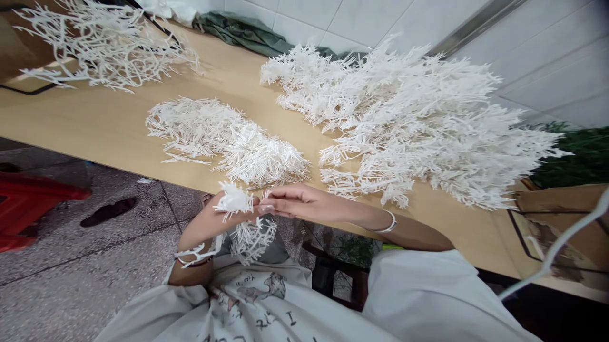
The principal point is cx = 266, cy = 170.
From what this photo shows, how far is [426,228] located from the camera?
0.23 meters

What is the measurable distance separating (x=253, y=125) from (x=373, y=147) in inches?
10.70

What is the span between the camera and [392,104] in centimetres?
30.5

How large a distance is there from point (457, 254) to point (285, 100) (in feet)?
1.53

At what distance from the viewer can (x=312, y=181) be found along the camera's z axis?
292 mm

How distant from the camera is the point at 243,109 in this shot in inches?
13.76

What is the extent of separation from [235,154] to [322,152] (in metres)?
0.17

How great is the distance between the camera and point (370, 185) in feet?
0.98

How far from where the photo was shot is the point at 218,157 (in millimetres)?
267

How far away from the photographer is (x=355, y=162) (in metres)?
0.35

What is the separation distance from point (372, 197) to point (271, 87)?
0.43 metres

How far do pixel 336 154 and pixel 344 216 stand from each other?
0.20 m

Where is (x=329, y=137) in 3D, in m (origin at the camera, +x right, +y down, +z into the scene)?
(0.151, -0.107, 0.359)

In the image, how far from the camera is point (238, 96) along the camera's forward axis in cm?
35.9

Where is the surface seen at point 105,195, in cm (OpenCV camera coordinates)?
(-94.3, 19.2, 87.6)

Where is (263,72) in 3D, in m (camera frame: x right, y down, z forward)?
(-0.007, -0.328, 0.377)

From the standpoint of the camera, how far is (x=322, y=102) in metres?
0.35

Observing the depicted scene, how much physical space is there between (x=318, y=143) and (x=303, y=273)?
0.39m
